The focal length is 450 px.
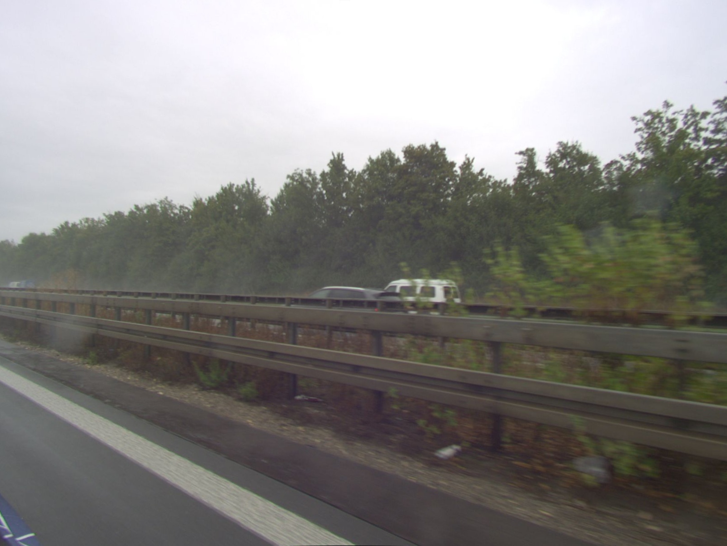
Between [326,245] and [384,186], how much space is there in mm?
8317

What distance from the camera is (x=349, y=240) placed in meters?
38.6

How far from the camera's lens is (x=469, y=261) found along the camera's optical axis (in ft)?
102

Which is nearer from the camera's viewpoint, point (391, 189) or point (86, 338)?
point (86, 338)

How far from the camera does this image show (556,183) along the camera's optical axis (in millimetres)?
31766

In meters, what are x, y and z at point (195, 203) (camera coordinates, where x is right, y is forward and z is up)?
(-23.66, 62.95, 9.47)

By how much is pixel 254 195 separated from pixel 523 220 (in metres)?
32.0

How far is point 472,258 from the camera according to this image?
3110cm

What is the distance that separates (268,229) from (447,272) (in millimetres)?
21030

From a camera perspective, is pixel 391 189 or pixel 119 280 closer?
pixel 391 189

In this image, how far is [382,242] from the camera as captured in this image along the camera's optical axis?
36.0 metres

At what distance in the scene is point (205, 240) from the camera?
174 feet

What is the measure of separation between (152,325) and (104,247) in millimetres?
73243

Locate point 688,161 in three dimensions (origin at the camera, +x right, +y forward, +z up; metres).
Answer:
(17.53, 25.07, 5.86)

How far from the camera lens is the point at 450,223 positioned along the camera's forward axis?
32.1m

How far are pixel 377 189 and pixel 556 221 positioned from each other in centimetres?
1521

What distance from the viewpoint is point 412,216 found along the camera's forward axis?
1429 inches

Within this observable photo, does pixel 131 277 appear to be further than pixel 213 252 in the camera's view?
Yes

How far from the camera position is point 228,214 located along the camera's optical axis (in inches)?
2202

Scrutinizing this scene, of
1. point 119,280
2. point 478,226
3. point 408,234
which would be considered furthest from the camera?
point 119,280

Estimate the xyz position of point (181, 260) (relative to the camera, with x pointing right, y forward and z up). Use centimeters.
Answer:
(-2230, 5485, 144)

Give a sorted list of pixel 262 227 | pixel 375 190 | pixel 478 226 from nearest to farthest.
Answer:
1. pixel 478 226
2. pixel 375 190
3. pixel 262 227

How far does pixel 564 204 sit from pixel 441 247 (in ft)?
27.2
